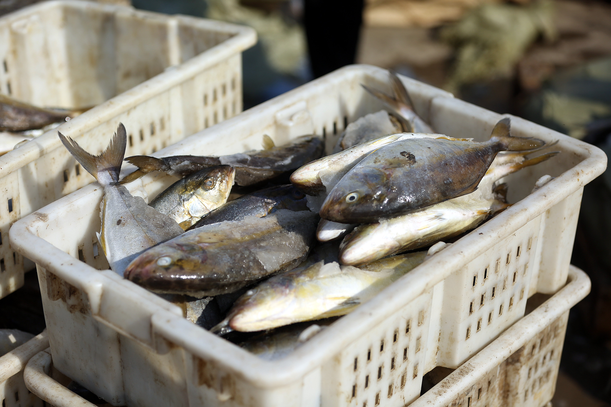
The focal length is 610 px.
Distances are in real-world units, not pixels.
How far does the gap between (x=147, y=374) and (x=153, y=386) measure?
0.04 metres

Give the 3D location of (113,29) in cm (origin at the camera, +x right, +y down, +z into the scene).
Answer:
(-115, -104, 364)

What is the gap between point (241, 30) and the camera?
3348mm

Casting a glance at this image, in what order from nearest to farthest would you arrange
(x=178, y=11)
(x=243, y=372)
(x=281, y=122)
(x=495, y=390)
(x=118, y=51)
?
(x=243, y=372) → (x=495, y=390) → (x=281, y=122) → (x=118, y=51) → (x=178, y=11)

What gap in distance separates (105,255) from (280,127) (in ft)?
3.30

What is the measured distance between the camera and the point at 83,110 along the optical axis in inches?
127

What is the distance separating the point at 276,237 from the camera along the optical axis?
2084 mm

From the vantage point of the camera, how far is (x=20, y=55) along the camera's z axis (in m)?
3.55

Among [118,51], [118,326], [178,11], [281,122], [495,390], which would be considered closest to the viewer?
[118,326]

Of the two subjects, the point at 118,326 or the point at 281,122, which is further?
the point at 281,122

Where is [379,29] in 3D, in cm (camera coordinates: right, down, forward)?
(104, -244, 851)

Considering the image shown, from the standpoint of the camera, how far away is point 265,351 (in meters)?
1.80

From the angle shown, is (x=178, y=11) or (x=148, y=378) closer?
(x=148, y=378)

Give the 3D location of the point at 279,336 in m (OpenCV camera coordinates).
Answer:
(-0.08, 0.40, 1.82)

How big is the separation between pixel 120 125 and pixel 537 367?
1862 millimetres

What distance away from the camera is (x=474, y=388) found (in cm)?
211

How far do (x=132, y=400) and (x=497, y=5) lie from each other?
7766 millimetres

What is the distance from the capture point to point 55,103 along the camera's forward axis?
3818 millimetres

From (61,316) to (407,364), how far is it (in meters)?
1.14

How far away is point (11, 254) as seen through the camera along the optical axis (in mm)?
2506

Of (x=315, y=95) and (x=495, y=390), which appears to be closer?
(x=495, y=390)

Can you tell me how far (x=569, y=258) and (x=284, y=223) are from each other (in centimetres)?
117

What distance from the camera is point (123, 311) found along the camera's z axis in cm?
169
